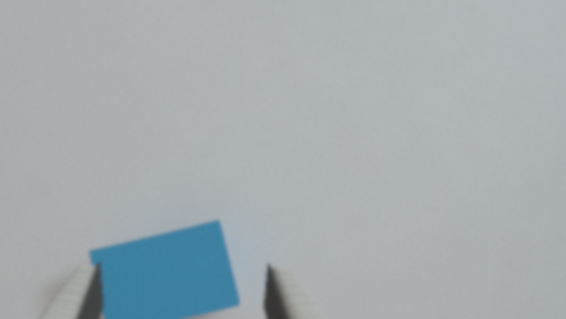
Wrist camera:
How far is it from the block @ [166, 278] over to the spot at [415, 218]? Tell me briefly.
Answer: That's roughly 9.5 centimetres.
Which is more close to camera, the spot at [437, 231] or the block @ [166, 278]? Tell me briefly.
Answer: The block @ [166, 278] is nearer.
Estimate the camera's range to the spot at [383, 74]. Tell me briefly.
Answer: Looks like 18.2 centimetres.
